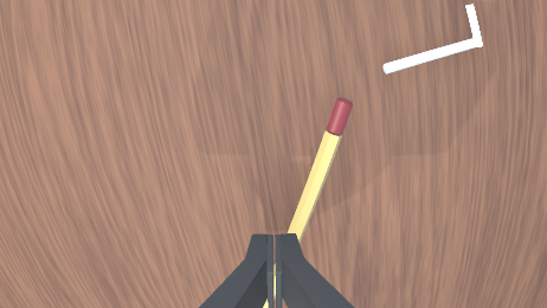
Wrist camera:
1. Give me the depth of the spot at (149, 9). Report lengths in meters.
0.121 m
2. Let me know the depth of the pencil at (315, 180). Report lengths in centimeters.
13.8 cm
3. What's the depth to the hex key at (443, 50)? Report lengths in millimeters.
120 mm
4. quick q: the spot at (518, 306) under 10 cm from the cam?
no
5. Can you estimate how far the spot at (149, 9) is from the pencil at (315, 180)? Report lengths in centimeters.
10.2 cm
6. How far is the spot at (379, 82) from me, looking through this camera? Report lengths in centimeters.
13.0 cm
